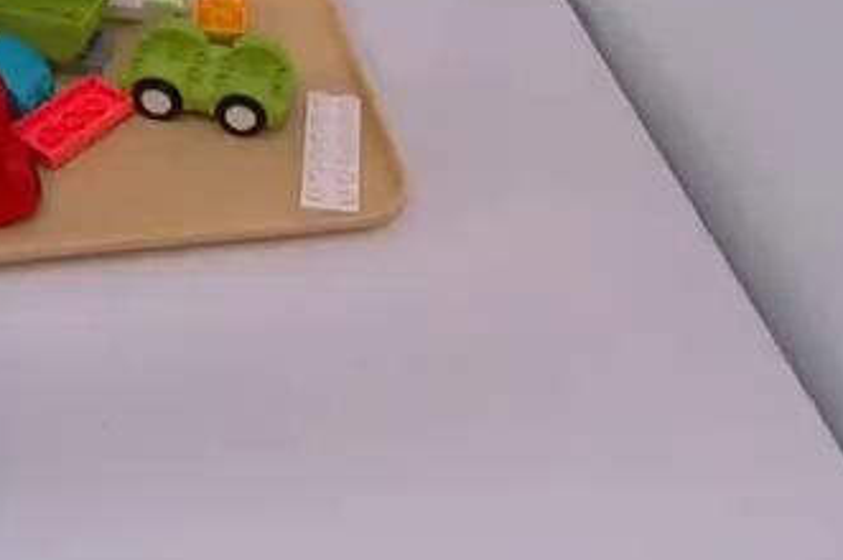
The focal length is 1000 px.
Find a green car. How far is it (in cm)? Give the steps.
Pixel: (243, 85)
Endpoints: (128, 61), (291, 94)
Span in pixels = √((291 − 128)² + (94 − 61)²) = 166 px
Real span ≈ 9.3 cm
Depth = focal length × real span / span in pixels = 1000 × 9.3 / 166 = 56.0 cm
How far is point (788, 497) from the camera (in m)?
0.471
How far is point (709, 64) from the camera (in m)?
0.619
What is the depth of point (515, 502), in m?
0.446
